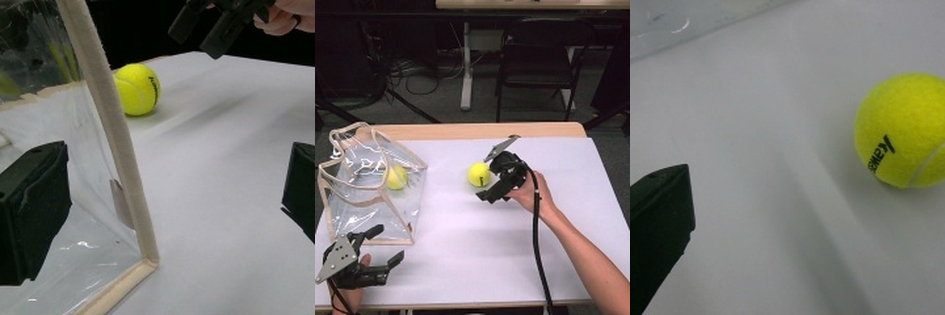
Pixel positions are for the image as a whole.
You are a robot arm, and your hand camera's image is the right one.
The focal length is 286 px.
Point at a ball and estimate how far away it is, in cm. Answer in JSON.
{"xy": [915, 129], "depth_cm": 13.5}
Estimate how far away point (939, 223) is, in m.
0.179
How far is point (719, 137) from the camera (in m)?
0.201
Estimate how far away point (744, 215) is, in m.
0.181
